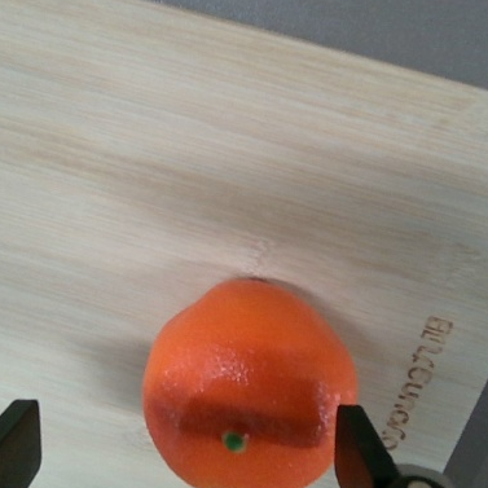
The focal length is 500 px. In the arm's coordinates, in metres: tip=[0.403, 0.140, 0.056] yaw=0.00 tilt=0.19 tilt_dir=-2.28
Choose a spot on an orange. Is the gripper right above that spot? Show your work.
Orange: pixel (249, 376)
Spot straight below the gripper: (188, 432)
Error right in the image ≈ 0.020 m
Error up in the image ≈ 0.021 m
Image right, in the arm's axes = (cos(yaw), sin(yaw)) = (cos(0.00), sin(0.00)) = (1.000, 0.000)
Image up, in the arm's axes = (-sin(yaw), cos(yaw)) = (0.000, 1.000)
Move = error right × image right + error up × image up = 0.020 × (1.000, 0.000) + 0.021 × (0.000, 1.000) = (0.020, 0.021) m
New position = tip + move = (0.403, 0.140) + (0.020, 0.021) = (0.423, 0.161) m
Distance to move = √(0.020² + 0.021²) = 0.029 m
Lined up (within 0.02 m)? 0.029 ≥ 0.02, so no
